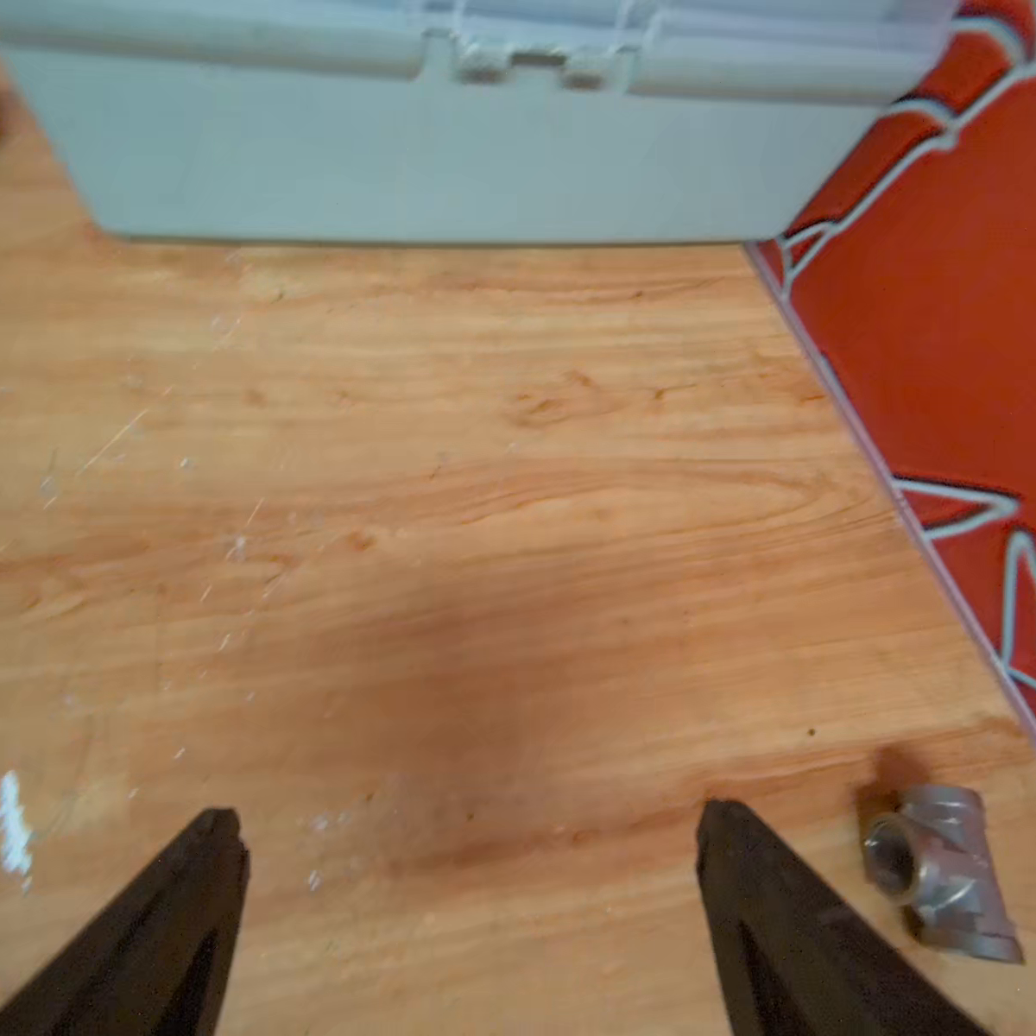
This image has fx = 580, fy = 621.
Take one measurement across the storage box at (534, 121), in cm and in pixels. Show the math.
Real size: about 39.7 cm
Edge pixels: (41, 121), (872, 121)
Size in the image = 872 - 41 = 831 px
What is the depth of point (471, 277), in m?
0.32
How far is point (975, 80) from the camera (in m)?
0.29
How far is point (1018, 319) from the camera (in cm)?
28.0
